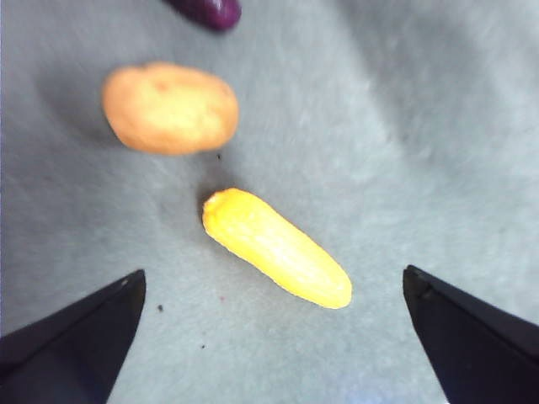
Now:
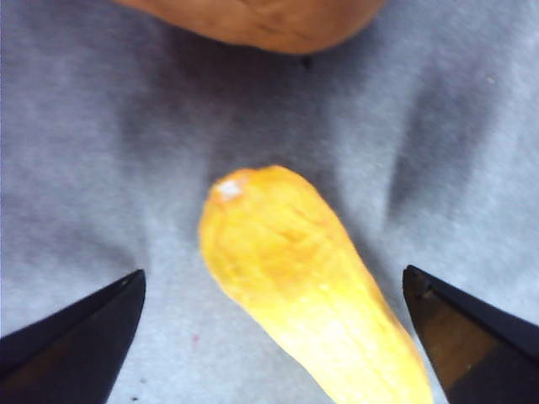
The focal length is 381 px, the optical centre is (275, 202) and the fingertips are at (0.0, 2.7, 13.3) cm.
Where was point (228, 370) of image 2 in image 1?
[246, 313]
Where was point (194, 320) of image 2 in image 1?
[217, 288]
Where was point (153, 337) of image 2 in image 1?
[201, 304]
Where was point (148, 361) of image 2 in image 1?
[203, 320]
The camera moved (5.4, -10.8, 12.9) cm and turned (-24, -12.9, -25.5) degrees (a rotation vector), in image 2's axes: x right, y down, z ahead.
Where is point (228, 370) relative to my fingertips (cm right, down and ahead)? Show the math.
Match in image 1: (246, 313)
Lens distortion: small
Corrected for the turn = (246, 313) rotated by (24, 12.9, 25.5) degrees = (321, 151)
Parallax in y = 151 − 370 = -219 px
Pixels from centre = 151 − 202 = -51 px
Depth = (focal length × move down − pixels from centre × move ahead) ÷ parallax = (381 × (-10.8) − (-51) × 12.9) ÷ (-219) = (-4114.8 − (-657.9)) ÷ (-219) = -3456.9 ÷ (-219) = 15.8 cm
Right of the camera = (x − centre x) × depth ÷ focal length = (228 − 275) × 15.8 ÷ 381 = -1.9 cm
Down from the camera = (y − centre y) × depth ÷ focal length = (370 − 202) × 15.8 ÷ 381 = 7.0 cm
Offset = (right, down, depth) − fingertips = (-1.9, 7.0, 15.8) − (0.0, 2.7, 13.3) = (-1.9, 4.3, 2.5) cm
If I closed now, would that point be between the fingertips? no
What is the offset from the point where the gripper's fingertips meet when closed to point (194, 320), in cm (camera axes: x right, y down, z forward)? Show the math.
Match in image 1: (217, 288)
Lens distortion: small
Corrected for the turn = (217, 288) rotated by (24, 12.9, 25.5) degrees = (306, 116)
Parallax in y = 116 − 320 = -204 px
Pixels from centre = 116 − 202 = -86 px
Depth = (focal length × move down − pixels from centre × move ahead) ÷ parallax = (381 × (-10.8) − (-86) × 12.9) ÷ (-204) = (-4114.8 − (-1109.4)) ÷ (-204) = -3005.4 ÷ (-204) = 14.7 cm
Right of the camera = (x − centre x) × depth ÷ focal length = (194 − 275) × 14.7 ÷ 381 = -3.1 cm
Down from the camera = (y − centre y) × depth ÷ focal length = (320 − 202) × 14.7 ÷ 381 = 4.6 cm
Offset = (right, down, depth) − fingertips = (-3.1, 4.6, 14.7) − (0.0, 2.7, 13.3) = (-3.1, 1.9, 1.4) cm
If I closed now, would that point be between the fingertips? no
